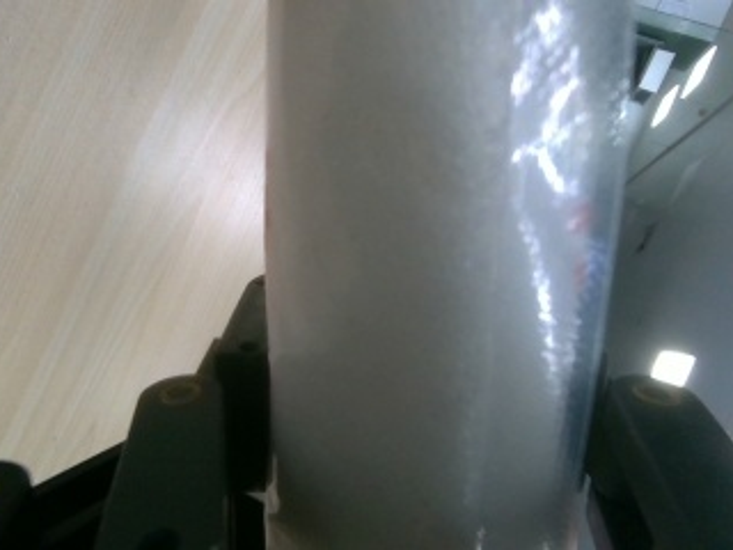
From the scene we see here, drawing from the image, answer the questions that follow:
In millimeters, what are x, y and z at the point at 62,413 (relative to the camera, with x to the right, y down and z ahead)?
(-165, 76, 261)

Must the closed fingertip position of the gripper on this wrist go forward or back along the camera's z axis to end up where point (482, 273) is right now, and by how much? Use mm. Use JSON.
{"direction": "back", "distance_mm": 52}

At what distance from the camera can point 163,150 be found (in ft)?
0.82

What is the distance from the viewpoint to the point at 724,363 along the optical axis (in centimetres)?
150.6

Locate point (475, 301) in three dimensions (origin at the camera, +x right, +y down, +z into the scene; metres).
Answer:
(0.013, 0.003, 0.062)

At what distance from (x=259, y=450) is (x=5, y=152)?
0.16 meters

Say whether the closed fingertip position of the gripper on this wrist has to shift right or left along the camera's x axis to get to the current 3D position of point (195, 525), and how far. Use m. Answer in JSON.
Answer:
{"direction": "left", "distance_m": 0.020}

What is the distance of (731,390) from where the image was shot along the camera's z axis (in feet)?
4.81

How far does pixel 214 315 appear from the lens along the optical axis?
15.51 inches

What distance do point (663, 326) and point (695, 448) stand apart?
193.5 cm

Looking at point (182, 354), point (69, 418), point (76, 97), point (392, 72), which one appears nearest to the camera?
point (392, 72)

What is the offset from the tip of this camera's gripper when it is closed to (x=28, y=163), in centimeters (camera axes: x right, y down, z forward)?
(-12.9, -4.8, 6.6)

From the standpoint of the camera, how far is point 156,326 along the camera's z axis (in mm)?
317

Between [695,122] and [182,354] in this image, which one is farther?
[695,122]

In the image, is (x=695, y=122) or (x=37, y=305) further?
(x=695, y=122)

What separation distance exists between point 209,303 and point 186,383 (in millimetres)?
322

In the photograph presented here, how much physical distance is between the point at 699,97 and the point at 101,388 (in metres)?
2.18

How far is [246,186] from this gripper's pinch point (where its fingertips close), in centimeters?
26.7

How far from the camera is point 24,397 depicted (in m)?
0.23

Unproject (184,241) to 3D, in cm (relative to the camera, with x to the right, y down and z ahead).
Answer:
(-11.4, -2.1, 30.6)

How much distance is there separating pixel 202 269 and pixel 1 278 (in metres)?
0.16

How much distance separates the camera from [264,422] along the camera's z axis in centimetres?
7.5

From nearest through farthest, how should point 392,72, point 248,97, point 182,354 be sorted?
1. point 392,72
2. point 248,97
3. point 182,354

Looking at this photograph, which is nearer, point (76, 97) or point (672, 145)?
point (76, 97)

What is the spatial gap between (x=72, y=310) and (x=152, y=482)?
21.6cm

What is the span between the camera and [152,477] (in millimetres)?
55

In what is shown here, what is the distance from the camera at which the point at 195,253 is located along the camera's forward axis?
32.6cm
